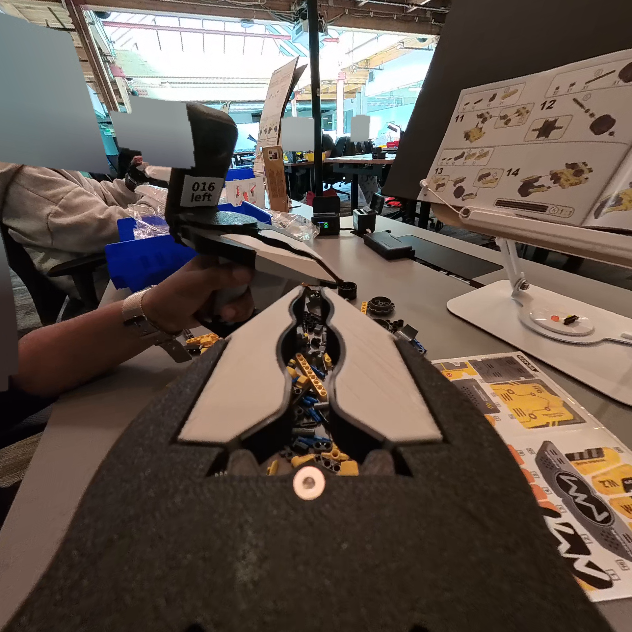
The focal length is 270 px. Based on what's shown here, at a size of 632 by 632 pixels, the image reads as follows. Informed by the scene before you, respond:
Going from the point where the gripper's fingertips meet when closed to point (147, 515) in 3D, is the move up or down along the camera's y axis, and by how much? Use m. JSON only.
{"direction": "down", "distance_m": 0.052}

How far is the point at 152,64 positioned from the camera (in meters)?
4.917

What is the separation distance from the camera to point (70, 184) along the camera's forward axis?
0.724 metres

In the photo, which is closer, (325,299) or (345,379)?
(345,379)

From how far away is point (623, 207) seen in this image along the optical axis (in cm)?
19.9

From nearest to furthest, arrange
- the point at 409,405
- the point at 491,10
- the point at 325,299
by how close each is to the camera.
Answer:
the point at 409,405
the point at 325,299
the point at 491,10

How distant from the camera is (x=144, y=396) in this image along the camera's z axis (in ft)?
0.942

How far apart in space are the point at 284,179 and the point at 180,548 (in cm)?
92.3

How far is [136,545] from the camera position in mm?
44

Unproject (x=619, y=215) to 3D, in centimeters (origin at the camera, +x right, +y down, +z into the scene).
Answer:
(22.9, -7.6, 20.0)

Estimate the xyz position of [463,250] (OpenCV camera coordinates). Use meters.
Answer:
(0.324, -0.144, 0.581)

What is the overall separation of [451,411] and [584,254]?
0.264m

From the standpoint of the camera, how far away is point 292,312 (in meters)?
0.113

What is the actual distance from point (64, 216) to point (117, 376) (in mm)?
672

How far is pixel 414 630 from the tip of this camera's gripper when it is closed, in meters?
0.130

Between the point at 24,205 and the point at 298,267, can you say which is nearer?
the point at 298,267

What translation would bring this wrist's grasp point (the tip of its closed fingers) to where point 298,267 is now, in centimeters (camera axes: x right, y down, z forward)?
(-1.3, -2.2, 4.7)

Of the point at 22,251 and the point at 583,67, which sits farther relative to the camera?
the point at 22,251

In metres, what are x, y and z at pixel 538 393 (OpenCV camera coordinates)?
(0.216, 0.075, 0.258)

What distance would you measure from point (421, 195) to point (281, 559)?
40.8 centimetres

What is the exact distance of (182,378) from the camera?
8.0cm

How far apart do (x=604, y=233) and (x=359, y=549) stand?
0.290m

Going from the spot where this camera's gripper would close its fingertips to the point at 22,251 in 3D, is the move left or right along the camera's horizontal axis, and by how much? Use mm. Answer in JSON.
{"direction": "left", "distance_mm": 854}

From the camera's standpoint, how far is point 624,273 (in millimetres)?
1954

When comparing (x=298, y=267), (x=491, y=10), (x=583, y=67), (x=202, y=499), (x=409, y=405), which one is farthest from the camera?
(x=491, y=10)

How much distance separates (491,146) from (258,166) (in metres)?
1.263

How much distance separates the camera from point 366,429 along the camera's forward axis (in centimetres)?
6.7
